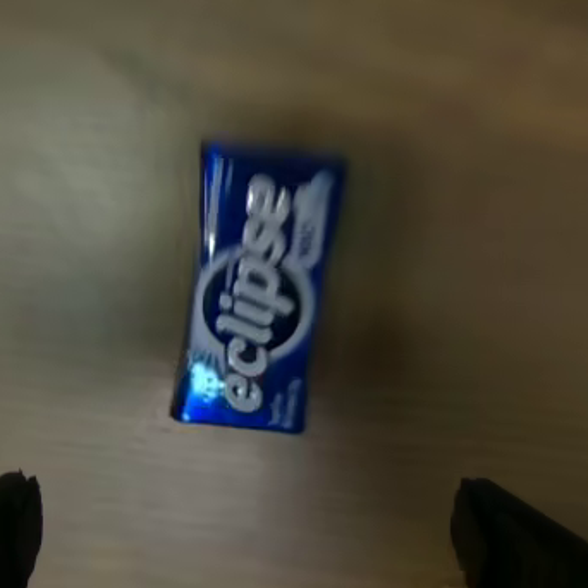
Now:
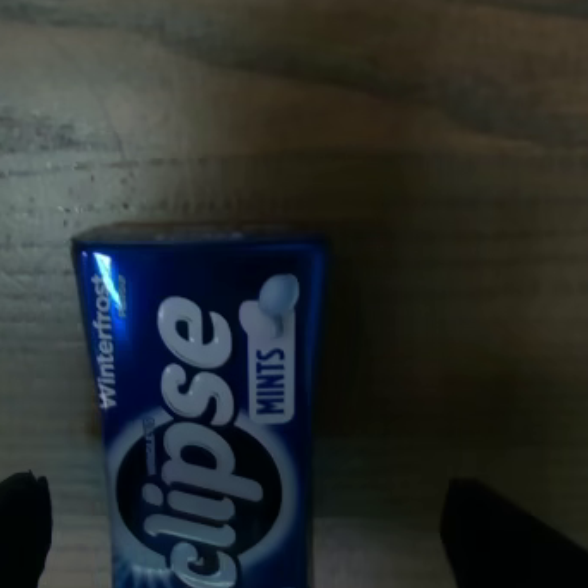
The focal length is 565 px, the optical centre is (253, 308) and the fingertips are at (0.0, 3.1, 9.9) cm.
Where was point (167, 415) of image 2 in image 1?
[243, 249]
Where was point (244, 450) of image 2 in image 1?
[285, 279]
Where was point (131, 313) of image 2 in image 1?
[232, 184]
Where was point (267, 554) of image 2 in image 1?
[288, 351]
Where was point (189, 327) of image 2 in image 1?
[266, 197]
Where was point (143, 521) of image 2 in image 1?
[216, 319]
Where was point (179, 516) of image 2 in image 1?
[239, 318]
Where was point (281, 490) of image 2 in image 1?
[302, 309]
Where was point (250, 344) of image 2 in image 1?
[299, 212]
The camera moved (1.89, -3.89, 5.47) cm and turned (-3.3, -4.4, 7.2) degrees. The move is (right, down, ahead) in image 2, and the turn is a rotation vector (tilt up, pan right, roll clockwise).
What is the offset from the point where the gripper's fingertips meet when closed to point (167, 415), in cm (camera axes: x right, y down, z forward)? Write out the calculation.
In image 1: (243, 249)
Lens distortion: small
Without the rotation = (243, 249) rotated by (3.3, 4.4, -7.2) degrees = (277, 215)
Parallax in y = 215 - 415 = -200 px
Pixels from centre = 215 - 308 = -93 px
Depth = (focal length * move down - pixels from centre * move ahead) / parallax = (565 * (-3.89) - (-93) * 5.47) / (-200) = (-2197.85 - (-508.71)) / (-200) = -1689.14 / (-200) = 8.4 cm
Right of the camera = (x - centre x) * depth / focal length = (167 - 253) * 8.4 / 565 = -1.3 cm
Down from the camera = (y - centre y) * depth / focal length = (415 - 308) * 8.4 / 565 = 1.6 cm
From the fingertips = (right, down, depth) - fingertips = (-1.3, 1.6, 8.4) - (0.0, 3.1, 9.9) = (-1.3, -1.5, -1.5) cm
Would the fingertips close on that exact spot? no
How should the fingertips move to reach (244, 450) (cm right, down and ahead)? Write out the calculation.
In image 1: (285, 279)
Lens distortion: small
Without the rotation = (285, 279) rotated by (3.3, 4.4, -7.2) degrees = (323, 239)
Parallax in y = 239 - 450 = -211 px
Pixels from centre = 239 - 308 = -69 px
Depth = (focal length * move down - pixels from centre * move ahead) / parallax = (565 * (-3.89) - (-69) * 5.47) / (-211) = (-2197.85 - (-377.43)) / (-211) = -1820.42 / (-211) = 8.6 cm
Right of the camera = (x - centre x) * depth / focal length = (244 - 253) * 8.6 / 565 = -0.1 cm
Down from the camera = (y - centre y) * depth / focal length = (450 - 308) * 8.6 / 565 = 2.2 cm
From the fingertips = (right, down, depth) - fingertips = (-0.1, 2.2, 8.6) - (0.0, 3.1, 9.9) = (-0.1, -0.9, -1.3) cm
Would the fingertips close on that exact spot? maybe
